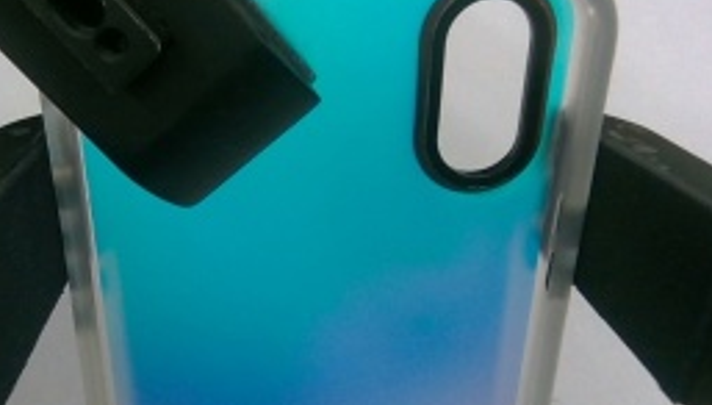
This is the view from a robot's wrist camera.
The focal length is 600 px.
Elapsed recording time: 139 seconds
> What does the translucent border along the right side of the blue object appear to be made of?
It appears to be made of clear plastic or a similar flexible material.
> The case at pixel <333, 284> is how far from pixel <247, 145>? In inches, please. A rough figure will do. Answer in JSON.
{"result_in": 1}
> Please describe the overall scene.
A phone case that shades from turquoise to blue, with a translucent edge and a black-rimmed oval opening, is seen close up against a pale background. Black parts, which are likely those of a gripper, appear at the left and right sides, and another black piece covers the upper left of the case.
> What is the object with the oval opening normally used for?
It is a phone case, which is normally used to protect a mobile phone from scratches and impacts.
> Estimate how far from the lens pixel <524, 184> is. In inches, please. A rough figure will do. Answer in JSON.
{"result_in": 3}
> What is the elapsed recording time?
The elapsed recording time is 139 seconds.
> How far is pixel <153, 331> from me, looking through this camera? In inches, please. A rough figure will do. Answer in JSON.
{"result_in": 3}
